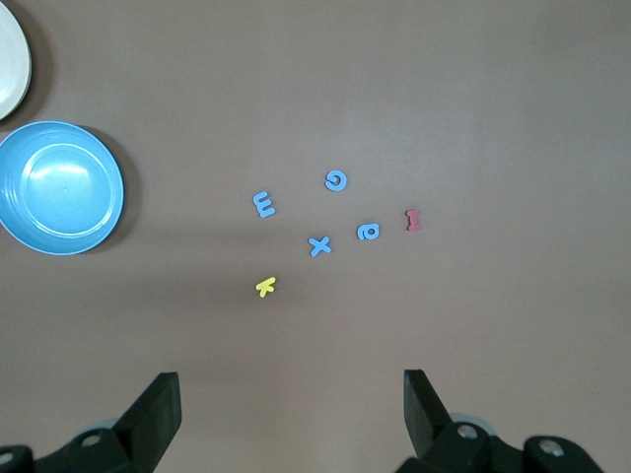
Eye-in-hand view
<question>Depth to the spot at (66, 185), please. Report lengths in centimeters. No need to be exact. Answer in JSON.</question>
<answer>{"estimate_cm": 58}</answer>
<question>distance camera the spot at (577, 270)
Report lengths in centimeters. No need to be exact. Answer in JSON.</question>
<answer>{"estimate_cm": 61}</answer>
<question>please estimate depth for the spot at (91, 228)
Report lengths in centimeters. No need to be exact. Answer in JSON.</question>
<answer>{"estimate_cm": 59}</answer>
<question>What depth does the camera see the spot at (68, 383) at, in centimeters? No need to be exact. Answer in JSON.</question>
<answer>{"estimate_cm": 63}</answer>
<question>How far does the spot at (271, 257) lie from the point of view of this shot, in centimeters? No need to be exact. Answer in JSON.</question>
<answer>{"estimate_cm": 60}</answer>
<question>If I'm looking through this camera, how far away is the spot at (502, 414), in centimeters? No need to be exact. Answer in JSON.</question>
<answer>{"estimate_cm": 64}</answer>
